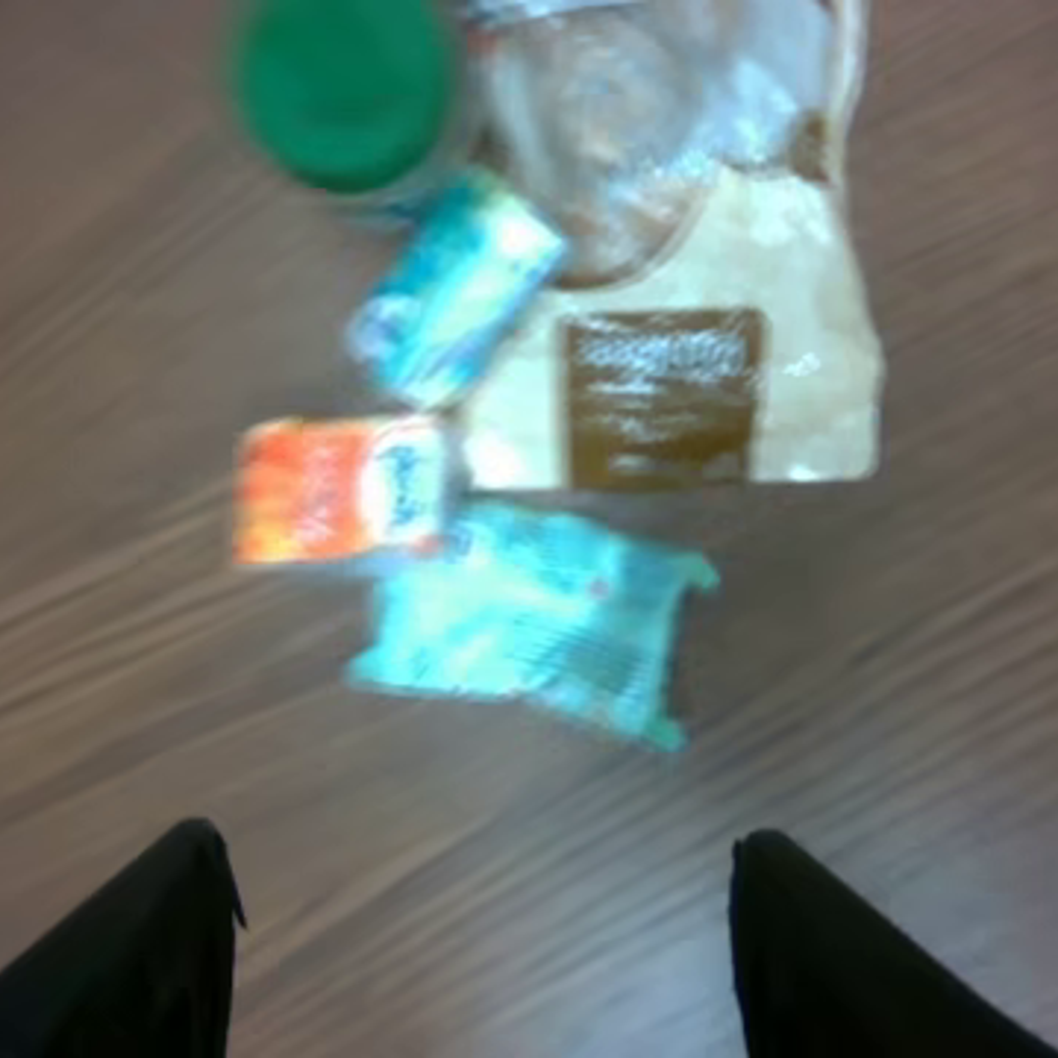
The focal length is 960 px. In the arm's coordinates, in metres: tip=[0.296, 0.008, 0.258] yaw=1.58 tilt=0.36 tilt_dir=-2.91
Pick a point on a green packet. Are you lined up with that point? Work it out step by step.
Green packet: pixel (530, 618)
Where the gripper would land: (566, 569)
Error right in the picture ≈ -0.013 m
Error up in the picture ≈ -0.019 m
Picture right, in the arm's axes = (cos(yaw), sin(yaw)) = (cos(1.58), sin(1.58)) = (-0.009, 1.000)
Picture up, in the arm's axes = (-sin(yaw), cos(yaw)) = (-1.000, -0.009)
Move = error right · picture right + error up · picture up = -0.013 · (-0.009, 1.000) + (-0.019) · (-1.000, -0.009) = (0.019, -0.013) m
New position = tip + move = (0.296, 0.008) + (0.019, -0.013) = (0.315, -0.005) m
Distance to move = √(0.019² + (-0.013)²) = 0.023 m
Lined up (within 0.02 m)? 0.023 ≥ 0.02, so no
